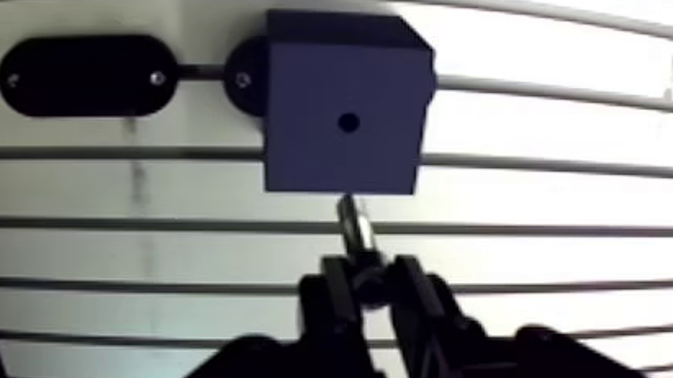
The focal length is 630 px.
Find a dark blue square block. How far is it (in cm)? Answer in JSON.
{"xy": [352, 59], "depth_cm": 27.0}
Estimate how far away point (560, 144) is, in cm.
36.8
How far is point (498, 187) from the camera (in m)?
0.384
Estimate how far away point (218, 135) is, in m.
0.364
